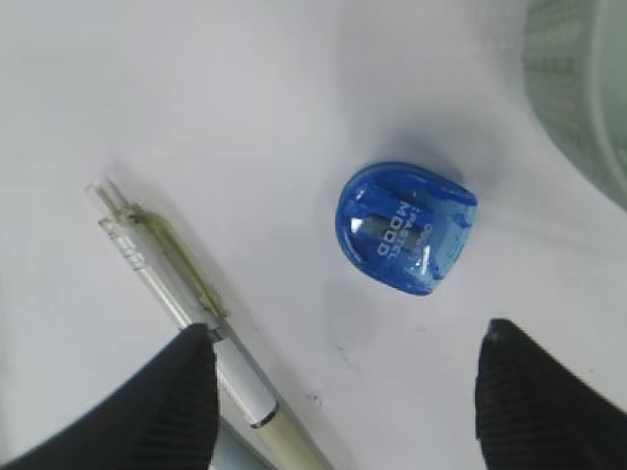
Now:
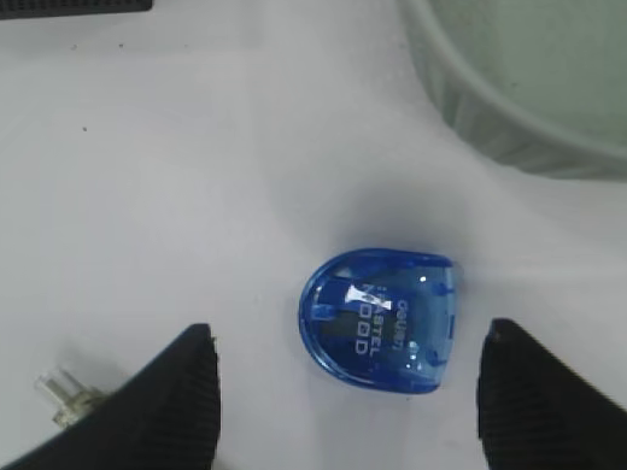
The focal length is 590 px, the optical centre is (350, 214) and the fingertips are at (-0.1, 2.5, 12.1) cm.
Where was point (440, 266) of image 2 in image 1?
[467, 204]
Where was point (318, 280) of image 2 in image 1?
[362, 182]
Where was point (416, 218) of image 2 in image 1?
[458, 151]
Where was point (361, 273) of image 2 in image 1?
[401, 189]
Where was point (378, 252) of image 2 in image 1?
[420, 176]
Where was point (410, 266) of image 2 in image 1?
[444, 198]
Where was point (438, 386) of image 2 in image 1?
[430, 293]
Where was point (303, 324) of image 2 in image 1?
[339, 216]
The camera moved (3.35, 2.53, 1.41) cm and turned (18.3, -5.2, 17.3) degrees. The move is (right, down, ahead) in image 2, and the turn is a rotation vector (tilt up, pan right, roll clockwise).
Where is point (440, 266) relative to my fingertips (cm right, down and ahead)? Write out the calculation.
Same point in image 1: (467, 204)
Lens distortion: small
Corrected for the turn = (467, 204) rotated by (-18.3, 5.2, -17.3) degrees = (550, 351)
Parallax in x = 550 - 440 = 110 px
Pixels from centre = 550 - 350 = 200 px
Depth = (focal length * move right - pixels from centre * move ahead) / parallax = (590 * 3.35 - 200 * 1.41) / 110 = (1976.5 - 282) / 110 = 1694.5 / 110 = 15.4 cm
Right of the camera = (x - centre x) * depth / focal length = (440 - 350) * 15.4 / 590 = 2.3 cm
Down from the camera = (y - centre y) * depth / focal length = (266 - 214) * 15.4 / 590 = 1.4 cm
Offset = (right, down, depth) - fingertips = (2.3, 1.4, 15.4) - (-0.1, 2.5, 12.1) = (2.4, -1.1, 3.3) cm
Is that point where the fingertips would close? no
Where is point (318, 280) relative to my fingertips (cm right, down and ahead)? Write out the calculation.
Same point in image 1: (362, 182)
Lens distortion: small
Corrected for the turn = (362, 182) rotated by (-18.3, 5.2, -17.3) degrees = (435, 361)
Parallax in x = 435 - 318 = 117 px
Pixels from centre = 435 - 350 = 85 px
Depth = (focal length * move right - pixels from centre * move ahead) / parallax = (590 * 3.35 - 85 * 1.41) / 117 = (1976.5 - 119.85) / 117 = 1856.65 / 117 = 15.9 cm
Right of the camera = (x - centre x) * depth / focal length = (318 - 350) * 15.9 / 590 = -0.9 cm
Down from the camera = (y - centre y) * depth / focal length = (280 - 214) * 15.9 / 590 = 1.8 cm
Offset = (right, down, depth) - fingertips = (-0.9, 1.8, 15.9) - (-0.1, 2.5, 12.1) = (-0.8, -0.7, 3.8) cm
Is that point where the fingertips would close? no
